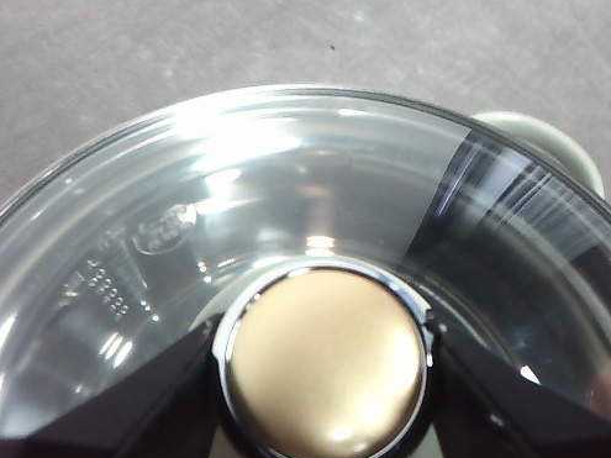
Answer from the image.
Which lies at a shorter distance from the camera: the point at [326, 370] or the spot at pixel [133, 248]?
The point at [326, 370].

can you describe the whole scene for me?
a big see-through round piece, like a glass lid, fills most of the view and has bright reflections and some faint markings on its left side. at the bottom middle there's a round tan-gold top with a shiny silver rim, with dark parts on either side of it. behind it all is a grey surface, and a pale curved edge pokes out at the upper right.

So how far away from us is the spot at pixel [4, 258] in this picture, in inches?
7.5 inches.

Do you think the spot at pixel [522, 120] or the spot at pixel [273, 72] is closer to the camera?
The spot at pixel [522, 120].

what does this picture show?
a close-up from above of a clear, shiny round lid or bowl-like object with a smooth tan-gold disc with a silver rim in front of it, all over a grey surface.

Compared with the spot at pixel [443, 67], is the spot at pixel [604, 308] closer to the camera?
Yes.

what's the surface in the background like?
plain grey, slightly mottled

